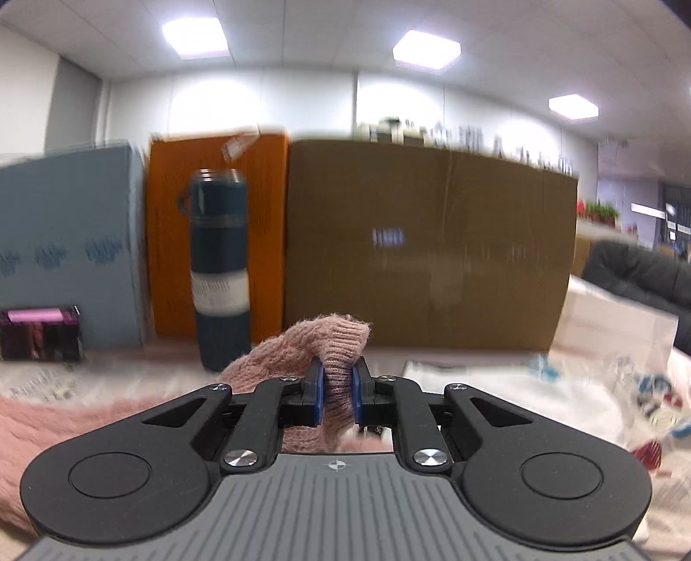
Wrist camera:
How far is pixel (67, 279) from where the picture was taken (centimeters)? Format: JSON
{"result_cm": 31.3}
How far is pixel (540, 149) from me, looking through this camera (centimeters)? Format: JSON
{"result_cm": 393.0}
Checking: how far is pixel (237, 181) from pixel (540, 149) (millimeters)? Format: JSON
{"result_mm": 5276}
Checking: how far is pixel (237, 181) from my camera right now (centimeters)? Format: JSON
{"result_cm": 31.1}
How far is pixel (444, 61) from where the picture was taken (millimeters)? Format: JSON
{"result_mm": 2842}
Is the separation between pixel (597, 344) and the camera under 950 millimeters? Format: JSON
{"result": true}
